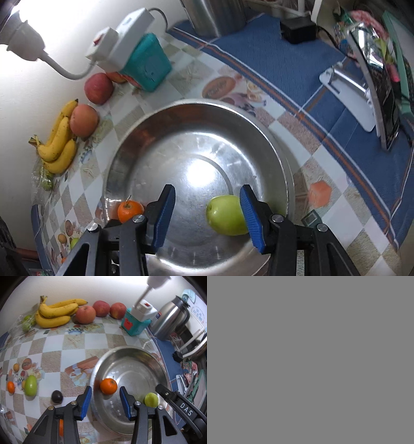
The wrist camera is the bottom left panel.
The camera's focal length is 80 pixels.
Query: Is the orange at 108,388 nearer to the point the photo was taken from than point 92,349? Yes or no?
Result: yes
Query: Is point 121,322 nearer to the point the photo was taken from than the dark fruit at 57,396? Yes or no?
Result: no
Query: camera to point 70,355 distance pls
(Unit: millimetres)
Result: 193 millimetres
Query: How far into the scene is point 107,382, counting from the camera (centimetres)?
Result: 15.7 centimetres
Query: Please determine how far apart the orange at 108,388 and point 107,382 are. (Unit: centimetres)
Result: 1.2 centimetres
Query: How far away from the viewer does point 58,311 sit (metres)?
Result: 0.182 metres
